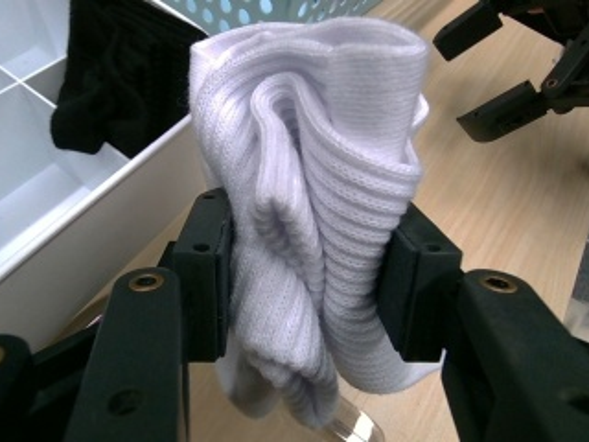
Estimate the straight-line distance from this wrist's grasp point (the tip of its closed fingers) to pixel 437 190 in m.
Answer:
0.176

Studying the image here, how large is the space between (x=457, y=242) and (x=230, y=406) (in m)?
0.160

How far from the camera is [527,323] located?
6.2 centimetres

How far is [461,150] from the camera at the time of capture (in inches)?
11.37

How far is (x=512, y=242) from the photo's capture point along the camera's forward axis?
25.5 cm

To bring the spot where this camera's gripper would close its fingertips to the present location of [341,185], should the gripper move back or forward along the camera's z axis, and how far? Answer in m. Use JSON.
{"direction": "back", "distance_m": 0.029}

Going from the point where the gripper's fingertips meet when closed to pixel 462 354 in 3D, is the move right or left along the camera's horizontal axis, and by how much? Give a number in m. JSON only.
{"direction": "right", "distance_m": 0.026}

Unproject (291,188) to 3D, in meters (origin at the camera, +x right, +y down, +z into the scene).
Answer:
(-0.001, -0.007, 0.084)

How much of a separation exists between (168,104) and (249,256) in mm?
95

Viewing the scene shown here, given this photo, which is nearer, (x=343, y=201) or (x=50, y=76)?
(x=343, y=201)

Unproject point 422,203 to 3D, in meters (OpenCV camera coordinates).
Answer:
(0.080, -0.011, 0.255)

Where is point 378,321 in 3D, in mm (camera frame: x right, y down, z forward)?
(20, 24, 97)

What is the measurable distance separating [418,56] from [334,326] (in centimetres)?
6.1

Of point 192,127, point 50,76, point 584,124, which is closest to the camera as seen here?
point 192,127

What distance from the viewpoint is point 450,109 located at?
0.310 meters

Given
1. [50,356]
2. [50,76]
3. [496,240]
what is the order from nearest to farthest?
[50,356] → [50,76] → [496,240]

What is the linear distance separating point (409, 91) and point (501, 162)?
0.247 m

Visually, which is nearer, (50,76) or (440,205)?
(50,76)

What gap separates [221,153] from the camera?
0.092 metres

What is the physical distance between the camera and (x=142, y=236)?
180 mm

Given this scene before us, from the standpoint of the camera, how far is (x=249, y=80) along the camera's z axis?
90mm

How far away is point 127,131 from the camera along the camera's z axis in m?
0.149

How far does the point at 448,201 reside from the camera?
26.0 cm

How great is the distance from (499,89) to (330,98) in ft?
1.035

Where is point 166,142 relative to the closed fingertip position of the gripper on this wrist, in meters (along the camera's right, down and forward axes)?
(-0.049, -0.030, 0.027)

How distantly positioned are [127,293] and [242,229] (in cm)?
3.3

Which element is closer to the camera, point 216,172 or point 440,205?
point 216,172
